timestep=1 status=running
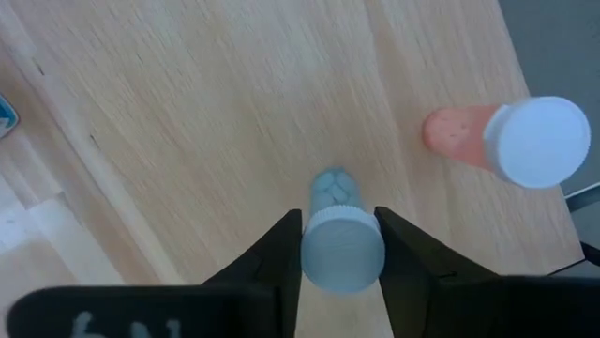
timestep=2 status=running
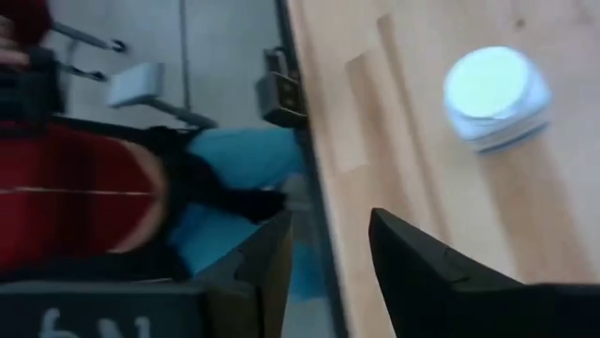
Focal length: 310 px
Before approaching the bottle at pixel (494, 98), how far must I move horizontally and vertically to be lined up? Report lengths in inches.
3 to the right, then 1 up
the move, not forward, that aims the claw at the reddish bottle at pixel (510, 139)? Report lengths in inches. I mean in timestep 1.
2 to the right, then 1 up
